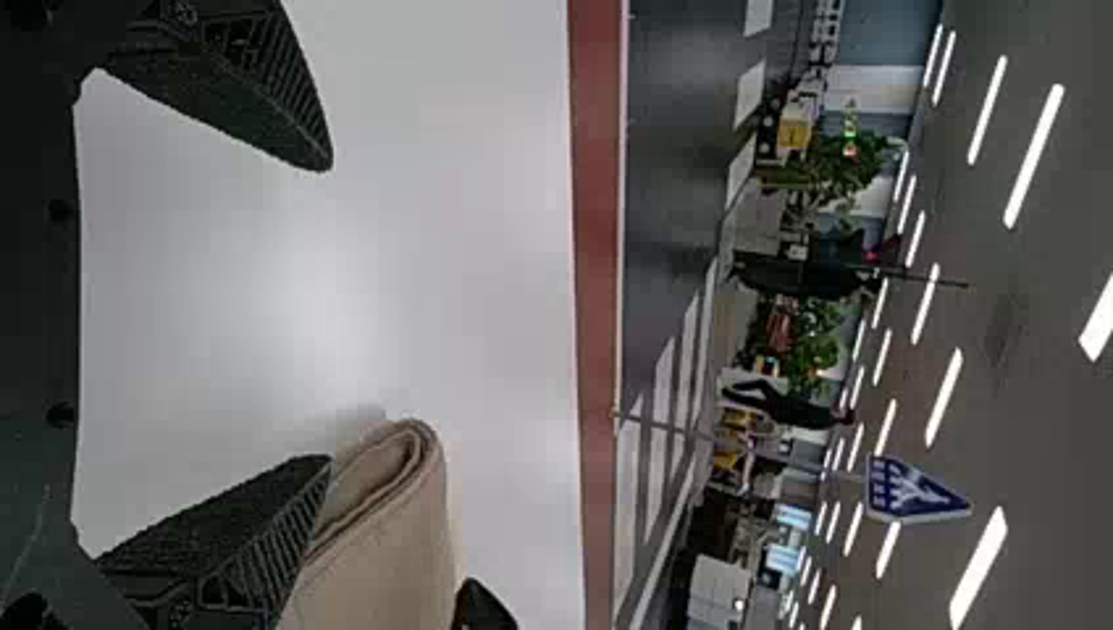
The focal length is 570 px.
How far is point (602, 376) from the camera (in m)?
3.395
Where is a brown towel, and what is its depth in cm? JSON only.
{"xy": [376, 581], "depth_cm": 34.2}
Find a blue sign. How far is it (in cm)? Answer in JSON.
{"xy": [909, 497], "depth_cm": 294.6}
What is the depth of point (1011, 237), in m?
5.253
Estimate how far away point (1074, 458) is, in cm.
347.7
